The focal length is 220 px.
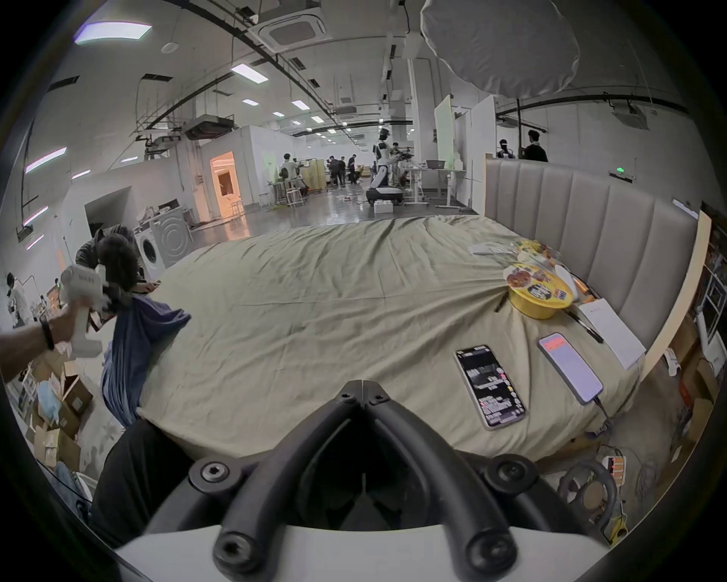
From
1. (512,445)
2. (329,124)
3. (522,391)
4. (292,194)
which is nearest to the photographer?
(512,445)

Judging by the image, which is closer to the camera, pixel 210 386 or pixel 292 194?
pixel 210 386

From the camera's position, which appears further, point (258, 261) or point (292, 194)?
point (292, 194)

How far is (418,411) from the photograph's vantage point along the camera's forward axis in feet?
0.873

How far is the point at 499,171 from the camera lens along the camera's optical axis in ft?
2.719

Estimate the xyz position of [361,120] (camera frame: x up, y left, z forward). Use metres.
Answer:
(5.884, 0.090, 5.894)

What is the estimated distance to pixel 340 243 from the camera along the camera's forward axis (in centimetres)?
86.4

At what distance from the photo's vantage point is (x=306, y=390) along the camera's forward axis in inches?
12.22

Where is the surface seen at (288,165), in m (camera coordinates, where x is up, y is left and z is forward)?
(3.792, 2.277, 5.544)

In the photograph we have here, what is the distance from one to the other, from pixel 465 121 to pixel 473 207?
5.126 feet

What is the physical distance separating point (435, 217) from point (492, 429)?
1.124m

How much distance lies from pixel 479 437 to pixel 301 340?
1.156ft

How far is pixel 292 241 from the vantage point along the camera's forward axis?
96.9 cm

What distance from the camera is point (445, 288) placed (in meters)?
0.517

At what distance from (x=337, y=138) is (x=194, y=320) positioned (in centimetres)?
765.0

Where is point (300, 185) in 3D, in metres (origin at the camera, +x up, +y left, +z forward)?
(3.221, 1.918, 5.848)

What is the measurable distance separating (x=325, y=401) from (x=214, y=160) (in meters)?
8.579

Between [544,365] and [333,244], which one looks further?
[333,244]

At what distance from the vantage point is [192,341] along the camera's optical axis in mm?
410

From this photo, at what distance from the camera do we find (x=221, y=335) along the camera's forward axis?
1.415ft

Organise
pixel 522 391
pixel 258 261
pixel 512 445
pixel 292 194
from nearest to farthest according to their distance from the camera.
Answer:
pixel 512 445 → pixel 522 391 → pixel 258 261 → pixel 292 194

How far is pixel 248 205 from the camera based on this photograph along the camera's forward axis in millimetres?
6240

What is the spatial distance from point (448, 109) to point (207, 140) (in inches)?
298.93
